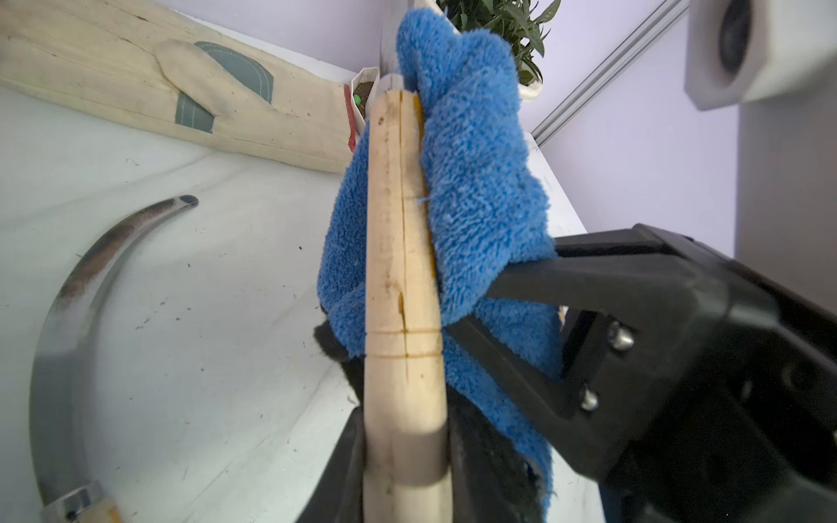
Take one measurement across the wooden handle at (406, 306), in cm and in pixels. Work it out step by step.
Real size ≈ 2.2 cm
Edge pixels: (366, 308), (438, 306)
Apparent size = √((438 − 366)² + (308 − 306)²) = 72 px
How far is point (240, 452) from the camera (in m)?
0.166
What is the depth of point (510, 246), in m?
0.092
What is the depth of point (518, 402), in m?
0.103
